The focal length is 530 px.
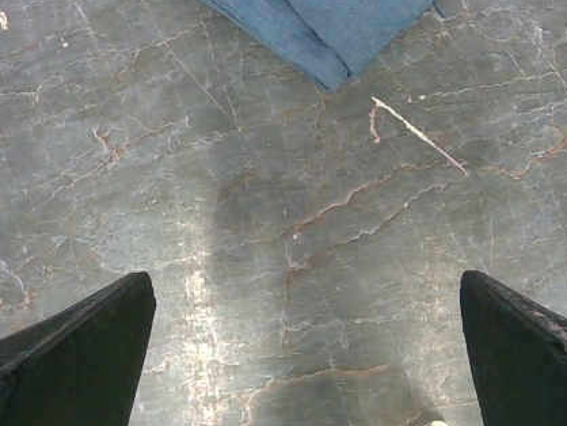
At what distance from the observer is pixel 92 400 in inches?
4.29

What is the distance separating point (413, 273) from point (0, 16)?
10.21 inches

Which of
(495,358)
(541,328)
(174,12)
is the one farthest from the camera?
(174,12)

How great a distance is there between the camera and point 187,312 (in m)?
0.29

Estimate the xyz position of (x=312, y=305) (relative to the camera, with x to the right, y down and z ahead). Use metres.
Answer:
(0.016, 0.051, 0.292)

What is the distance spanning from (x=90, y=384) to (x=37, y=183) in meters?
0.21

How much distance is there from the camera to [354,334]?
293mm

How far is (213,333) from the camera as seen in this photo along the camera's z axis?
291 mm

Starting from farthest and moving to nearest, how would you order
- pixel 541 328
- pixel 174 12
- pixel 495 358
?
pixel 174 12 > pixel 495 358 > pixel 541 328

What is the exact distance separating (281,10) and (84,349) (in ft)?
0.68

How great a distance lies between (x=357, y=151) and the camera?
0.29m

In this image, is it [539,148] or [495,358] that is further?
[539,148]

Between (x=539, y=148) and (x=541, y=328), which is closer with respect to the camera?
(x=541, y=328)

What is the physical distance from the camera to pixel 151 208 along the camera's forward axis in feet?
0.94

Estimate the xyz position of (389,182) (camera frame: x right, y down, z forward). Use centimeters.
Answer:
(5.9, -1.7, 29.0)

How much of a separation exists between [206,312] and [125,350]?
0.17 m

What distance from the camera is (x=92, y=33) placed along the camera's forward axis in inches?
11.18

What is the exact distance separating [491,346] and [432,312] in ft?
0.59

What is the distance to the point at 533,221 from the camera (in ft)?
0.96

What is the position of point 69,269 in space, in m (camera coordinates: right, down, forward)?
(-0.114, 0.030, 0.289)

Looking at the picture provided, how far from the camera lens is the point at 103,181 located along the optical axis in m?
0.29

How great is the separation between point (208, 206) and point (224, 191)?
0.039 ft
